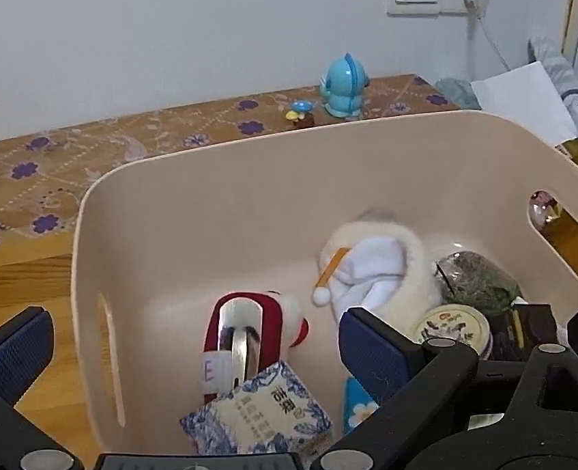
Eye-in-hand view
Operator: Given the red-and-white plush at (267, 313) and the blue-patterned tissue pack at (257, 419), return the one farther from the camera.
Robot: red-and-white plush
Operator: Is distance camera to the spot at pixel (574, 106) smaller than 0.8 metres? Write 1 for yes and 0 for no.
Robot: 1
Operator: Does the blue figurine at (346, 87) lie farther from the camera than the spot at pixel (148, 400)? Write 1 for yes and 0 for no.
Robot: 1
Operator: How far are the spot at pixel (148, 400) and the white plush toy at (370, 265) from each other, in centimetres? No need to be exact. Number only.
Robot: 16
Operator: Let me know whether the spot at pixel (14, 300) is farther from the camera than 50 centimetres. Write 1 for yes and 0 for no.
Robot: 0
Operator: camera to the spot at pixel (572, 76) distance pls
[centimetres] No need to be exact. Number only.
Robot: 73
